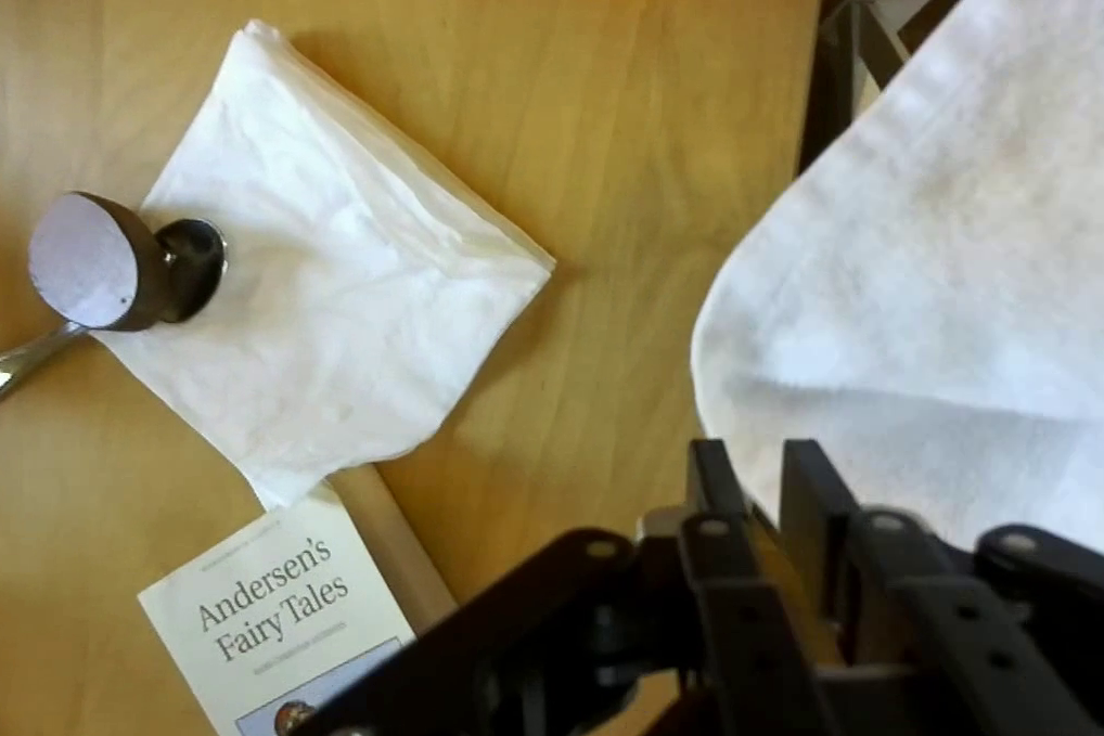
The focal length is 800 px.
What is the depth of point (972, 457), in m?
0.288
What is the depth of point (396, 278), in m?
0.329
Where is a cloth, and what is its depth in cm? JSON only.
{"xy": [385, 278], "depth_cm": 33.0}
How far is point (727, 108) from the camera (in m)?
0.317
